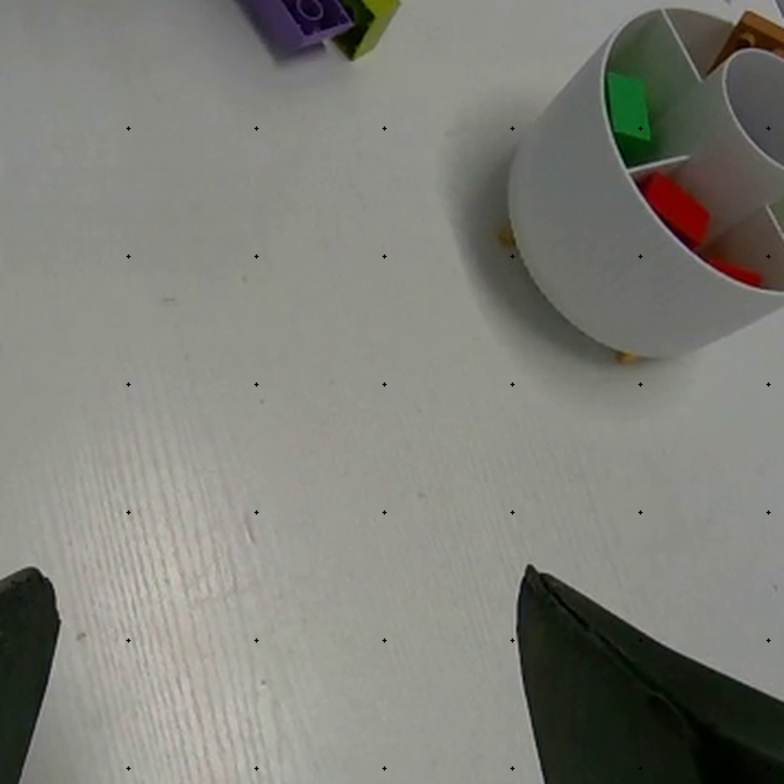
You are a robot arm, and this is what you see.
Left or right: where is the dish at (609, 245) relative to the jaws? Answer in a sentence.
I'm going with right.

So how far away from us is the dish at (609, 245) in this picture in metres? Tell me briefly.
0.375 m or so.

